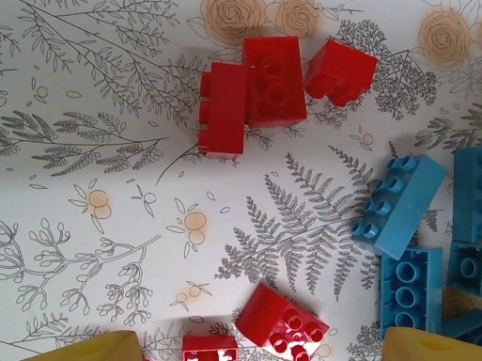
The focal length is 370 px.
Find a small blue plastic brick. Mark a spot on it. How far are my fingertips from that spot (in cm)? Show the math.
Where the fingertips would meet: at (262, 345), depth ≈ 9.4 cm
Small blue plastic brick: at (403, 196), depth ≈ 21.6 cm
Forward = object depth - fingertip depth = 21.6 - 9.4 = 12.2 cm
Right of the fingertips ≈ 8.6 cm
Down from the fingertips ≈ -4.3 cm
Distance = sqrt(forward^2 + right^2 + down^2) = sqrt(12.2^2 + 8.6^2 + (-4.3)^2) = 15.5 cm
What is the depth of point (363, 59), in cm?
20.8
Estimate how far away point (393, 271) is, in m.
0.241
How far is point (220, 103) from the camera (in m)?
0.195
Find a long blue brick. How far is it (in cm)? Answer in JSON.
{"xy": [478, 327], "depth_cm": 24.2}
